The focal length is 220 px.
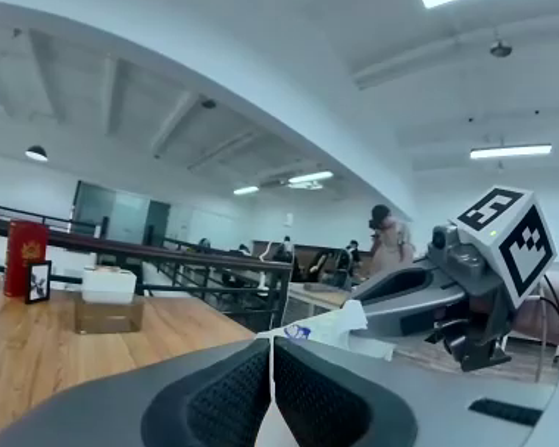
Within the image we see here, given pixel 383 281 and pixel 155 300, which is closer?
pixel 383 281

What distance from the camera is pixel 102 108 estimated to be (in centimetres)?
401.5

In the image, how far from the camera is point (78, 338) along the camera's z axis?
468mm

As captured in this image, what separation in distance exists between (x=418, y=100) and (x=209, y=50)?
3.243 meters

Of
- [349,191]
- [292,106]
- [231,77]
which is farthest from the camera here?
[349,191]

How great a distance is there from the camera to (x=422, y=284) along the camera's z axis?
0.200m

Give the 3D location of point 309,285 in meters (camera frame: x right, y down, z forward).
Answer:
(0.364, 0.744, 2.590)

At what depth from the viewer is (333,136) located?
252.8cm

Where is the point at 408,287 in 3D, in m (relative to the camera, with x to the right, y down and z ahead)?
(0.147, 0.072, 0.231)

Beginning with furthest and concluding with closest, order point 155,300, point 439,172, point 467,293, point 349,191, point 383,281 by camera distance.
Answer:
1. point 349,191
2. point 439,172
3. point 155,300
4. point 383,281
5. point 467,293

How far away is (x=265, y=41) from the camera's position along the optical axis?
1882 millimetres

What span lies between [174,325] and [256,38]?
8.027 ft

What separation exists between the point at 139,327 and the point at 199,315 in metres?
0.344

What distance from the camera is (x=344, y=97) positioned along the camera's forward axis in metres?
2.813

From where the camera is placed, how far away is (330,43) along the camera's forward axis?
248.5 centimetres

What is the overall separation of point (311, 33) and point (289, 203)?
4544 mm

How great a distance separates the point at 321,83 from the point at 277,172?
11.907ft

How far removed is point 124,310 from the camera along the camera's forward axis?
626 mm

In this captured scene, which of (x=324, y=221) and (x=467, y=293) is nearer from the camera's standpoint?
(x=467, y=293)

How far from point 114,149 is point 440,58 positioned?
7526mm

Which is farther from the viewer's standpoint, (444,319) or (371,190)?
(371,190)

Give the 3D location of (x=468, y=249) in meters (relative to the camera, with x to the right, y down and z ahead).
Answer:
(0.192, 0.025, 0.190)

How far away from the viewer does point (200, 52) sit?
140.2 centimetres
